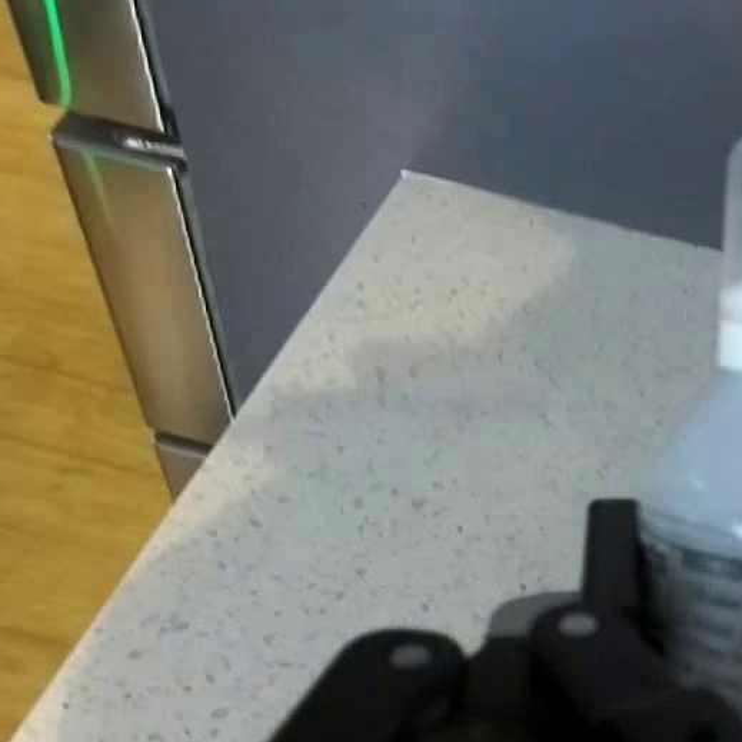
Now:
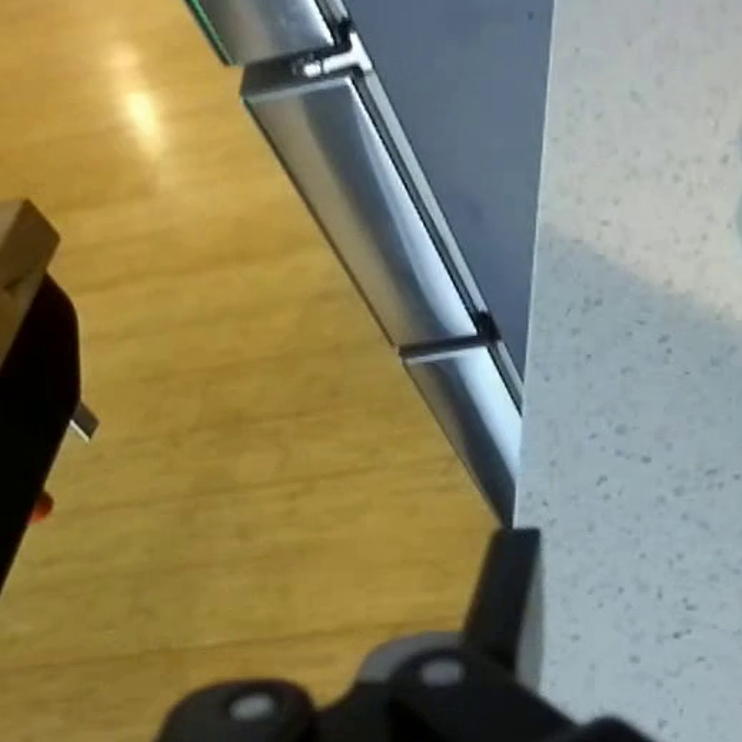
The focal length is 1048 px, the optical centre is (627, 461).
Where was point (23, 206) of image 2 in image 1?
out of view
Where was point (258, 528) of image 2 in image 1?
[11, 489]
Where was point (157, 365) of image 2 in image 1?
out of view
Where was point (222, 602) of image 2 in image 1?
out of view
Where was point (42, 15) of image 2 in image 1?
out of view
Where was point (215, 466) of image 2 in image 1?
[1, 405]
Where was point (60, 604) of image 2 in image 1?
out of view
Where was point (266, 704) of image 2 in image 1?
on the gripper
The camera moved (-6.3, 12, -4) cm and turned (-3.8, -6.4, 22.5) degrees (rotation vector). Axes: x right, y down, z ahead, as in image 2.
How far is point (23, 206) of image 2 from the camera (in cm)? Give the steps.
Match in image 1: out of view, so can't triangulate
Estimated depth: about 53.2 cm
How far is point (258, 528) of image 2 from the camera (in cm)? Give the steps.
Match in image 1: (11, 489)
Lens distortion: small
Corrected for the turn = (11, 489) rotated by (3.8, 6.4, -22.5) degrees = (200, 619)
Disparity in y = 619 - 528 = 91 px
Pixels from centre = 619 - 461 = 158 px
Depth = (focal length * move down - pixels from centre * move ahead) / disparity = (1048 * 12 - 158 * (-4)) / 91 = (12576 - (-632)) / 91 = 13208 / 91 = 145.1 cm
